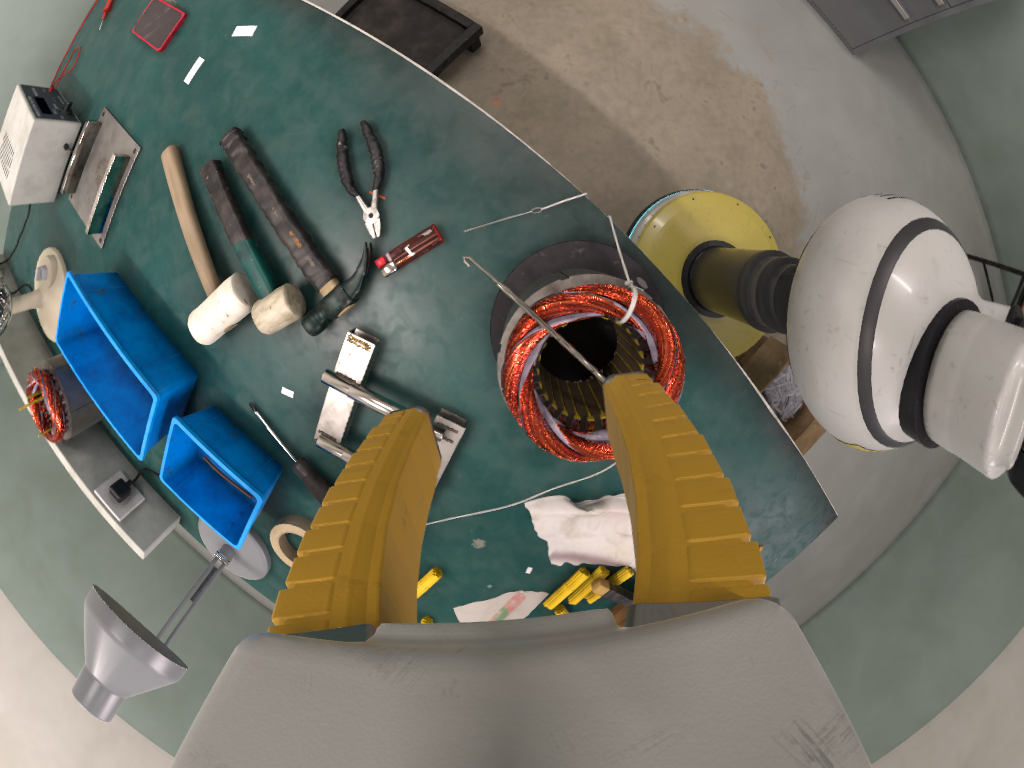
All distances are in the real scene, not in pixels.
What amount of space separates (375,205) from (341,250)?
0.070m

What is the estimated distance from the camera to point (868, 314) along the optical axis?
0.939ft

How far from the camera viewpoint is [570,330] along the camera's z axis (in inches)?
17.43

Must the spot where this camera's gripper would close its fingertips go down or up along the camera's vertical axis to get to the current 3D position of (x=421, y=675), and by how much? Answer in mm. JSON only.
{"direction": "down", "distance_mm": 18}

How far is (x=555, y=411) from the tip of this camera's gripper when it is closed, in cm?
17.9

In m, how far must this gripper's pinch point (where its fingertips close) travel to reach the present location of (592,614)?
0.118

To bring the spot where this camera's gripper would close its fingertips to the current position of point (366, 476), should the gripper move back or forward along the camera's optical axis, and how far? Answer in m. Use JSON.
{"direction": "back", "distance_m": 0.054}

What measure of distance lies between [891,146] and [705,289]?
53.57 inches

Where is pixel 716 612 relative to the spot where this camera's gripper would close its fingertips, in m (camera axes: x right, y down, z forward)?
(0.023, 0.012, -0.126)

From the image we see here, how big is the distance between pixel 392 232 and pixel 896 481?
8.206ft

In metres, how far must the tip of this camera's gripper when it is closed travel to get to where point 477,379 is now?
0.318

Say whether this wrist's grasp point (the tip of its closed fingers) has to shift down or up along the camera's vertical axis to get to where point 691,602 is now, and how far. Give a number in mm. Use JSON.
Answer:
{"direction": "down", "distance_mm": 17}

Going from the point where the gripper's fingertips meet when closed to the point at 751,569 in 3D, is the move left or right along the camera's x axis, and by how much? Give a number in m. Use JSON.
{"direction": "right", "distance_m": 0.038}

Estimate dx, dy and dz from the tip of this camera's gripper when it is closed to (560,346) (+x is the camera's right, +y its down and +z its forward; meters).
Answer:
(0.052, -0.059, 0.282)

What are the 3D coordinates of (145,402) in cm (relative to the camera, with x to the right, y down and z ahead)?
(-62.0, 3.1, 48.1)

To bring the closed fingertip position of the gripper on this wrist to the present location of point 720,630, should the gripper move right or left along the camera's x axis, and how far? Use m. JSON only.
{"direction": "right", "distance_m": 0.022}

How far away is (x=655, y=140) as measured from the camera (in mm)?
1018

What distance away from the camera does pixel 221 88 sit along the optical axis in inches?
13.81

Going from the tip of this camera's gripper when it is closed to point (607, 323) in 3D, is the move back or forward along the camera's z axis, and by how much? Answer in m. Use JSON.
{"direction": "forward", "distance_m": 0.271}

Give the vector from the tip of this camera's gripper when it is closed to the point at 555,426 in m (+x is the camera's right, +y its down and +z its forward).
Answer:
(0.031, 0.016, 0.145)
